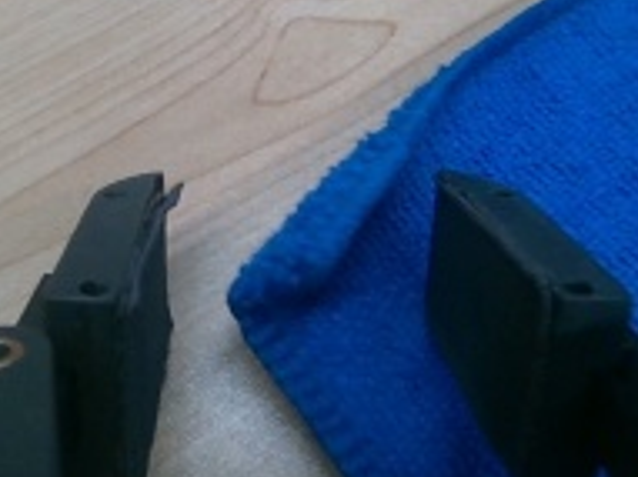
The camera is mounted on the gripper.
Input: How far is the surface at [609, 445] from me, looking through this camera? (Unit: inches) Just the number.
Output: 2.9
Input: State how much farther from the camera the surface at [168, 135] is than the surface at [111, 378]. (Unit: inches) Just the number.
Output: 2.0
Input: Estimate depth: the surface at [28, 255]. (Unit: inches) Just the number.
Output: 4.3
